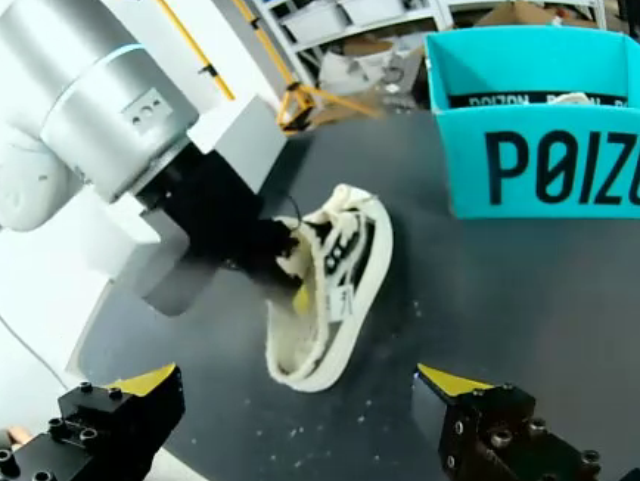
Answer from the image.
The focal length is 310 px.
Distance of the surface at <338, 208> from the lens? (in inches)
Around 14 inches
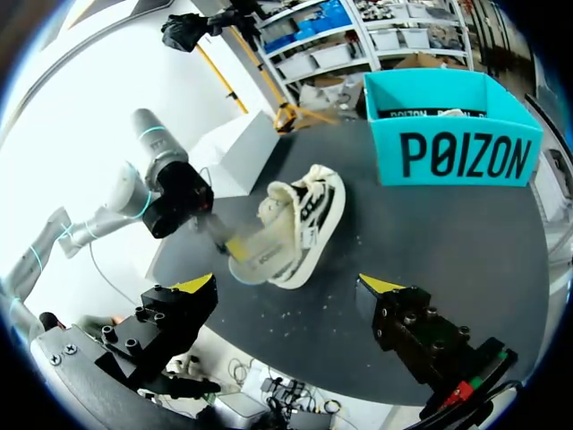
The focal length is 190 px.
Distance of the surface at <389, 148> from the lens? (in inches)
Around 11 inches
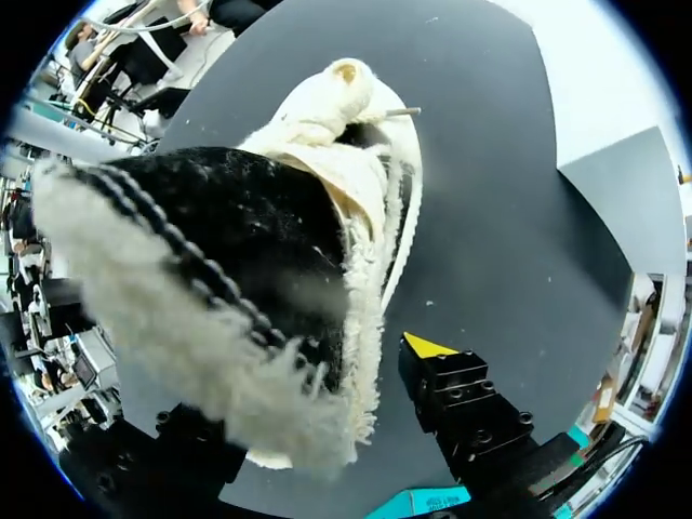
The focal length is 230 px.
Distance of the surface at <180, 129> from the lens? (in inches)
Around 6 inches
